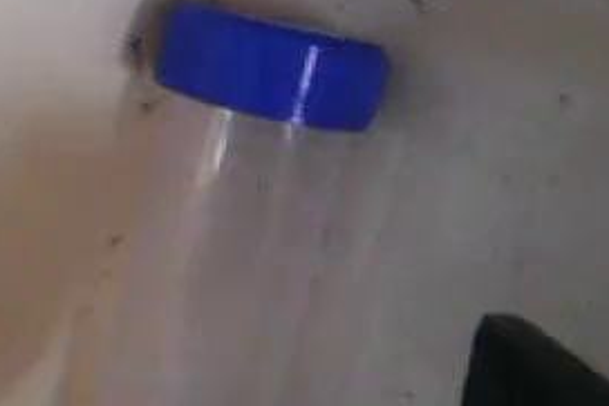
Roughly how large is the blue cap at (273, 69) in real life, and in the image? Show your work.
Actual size ≈ 3.4 cm
Edge pixels: (162, 43), (382, 95)
Size in the image = √((382 - 162)² + (95 - 43)²) = 226 px
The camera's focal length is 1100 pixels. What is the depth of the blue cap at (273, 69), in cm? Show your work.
Depth = focal length · actual size / size in the image = 1100 · 3.4 / 226 = 16.5 cm
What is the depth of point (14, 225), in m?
0.166
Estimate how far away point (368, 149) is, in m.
0.174
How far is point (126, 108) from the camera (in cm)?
18.1
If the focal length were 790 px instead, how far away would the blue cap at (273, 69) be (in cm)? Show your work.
Depth = focal length · actual size / size in the image = 790 · 3.4 / 226 = 11.9 cm
